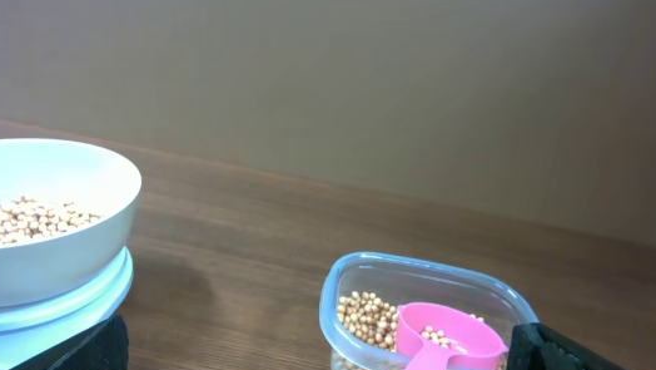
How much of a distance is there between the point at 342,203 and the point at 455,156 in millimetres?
185

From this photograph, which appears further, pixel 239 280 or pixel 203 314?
pixel 239 280

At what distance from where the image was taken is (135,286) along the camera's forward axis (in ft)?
1.180

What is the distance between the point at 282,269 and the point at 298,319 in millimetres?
72

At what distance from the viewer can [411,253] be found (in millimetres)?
491

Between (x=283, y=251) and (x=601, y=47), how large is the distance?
0.489 m

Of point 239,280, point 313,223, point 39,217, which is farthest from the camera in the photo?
point 313,223

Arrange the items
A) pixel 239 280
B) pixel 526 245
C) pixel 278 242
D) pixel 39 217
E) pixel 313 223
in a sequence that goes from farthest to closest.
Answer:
pixel 526 245 > pixel 313 223 > pixel 278 242 > pixel 239 280 > pixel 39 217

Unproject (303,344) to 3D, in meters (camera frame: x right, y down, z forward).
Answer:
(-0.020, 0.132, 0.335)

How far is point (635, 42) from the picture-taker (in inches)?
20.85

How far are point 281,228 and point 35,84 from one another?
0.456 meters

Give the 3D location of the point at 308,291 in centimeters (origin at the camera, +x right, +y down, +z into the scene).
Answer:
(-1.9, 10.4, 39.7)

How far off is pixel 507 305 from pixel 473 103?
1.098ft

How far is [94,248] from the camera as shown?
0.274 metres

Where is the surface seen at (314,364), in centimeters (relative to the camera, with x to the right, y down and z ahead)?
(-1.0, 14.2, 31.8)

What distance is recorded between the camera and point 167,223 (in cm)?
45.6

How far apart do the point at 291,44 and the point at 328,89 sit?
0.263 ft

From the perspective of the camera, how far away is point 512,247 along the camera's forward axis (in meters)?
0.551

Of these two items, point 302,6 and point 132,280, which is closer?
point 132,280

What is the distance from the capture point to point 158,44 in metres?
0.575

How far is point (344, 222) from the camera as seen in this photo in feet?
1.746

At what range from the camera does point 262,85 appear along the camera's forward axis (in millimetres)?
588

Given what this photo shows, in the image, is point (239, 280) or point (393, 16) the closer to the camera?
point (239, 280)
